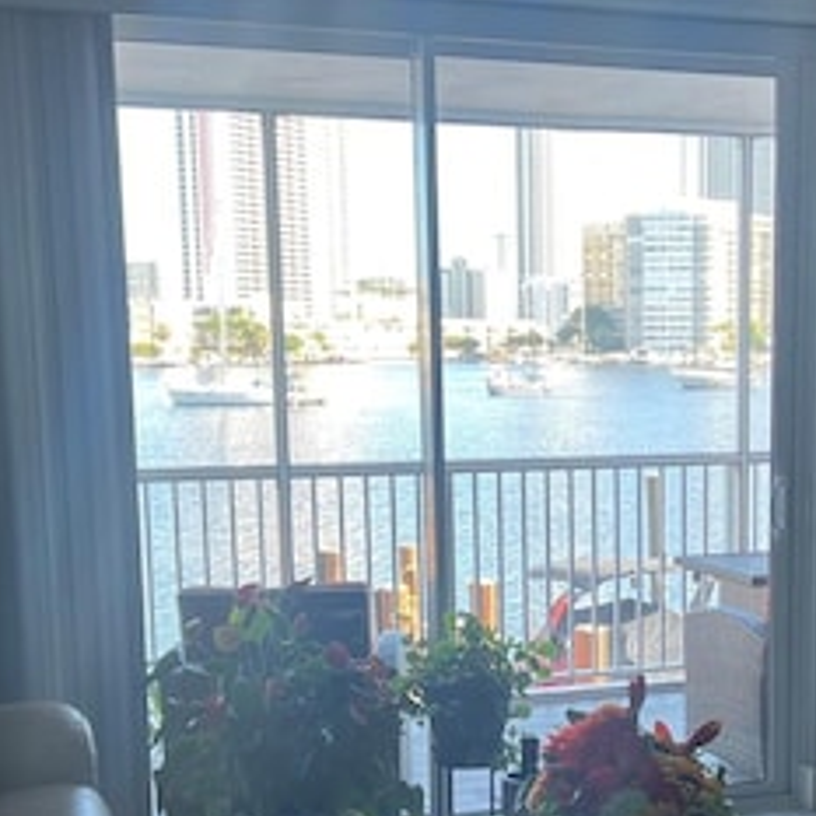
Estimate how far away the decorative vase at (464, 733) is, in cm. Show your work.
Endpoints: (430, 737), (505, 737)
Physical size: about 17.0 cm
Size in the image = 505 - 430 = 75 px
Focal length: about 1640 px
Depth = focal length * physical size / size in the image = 1640 * 17.0 / 75 = 371.7 cm
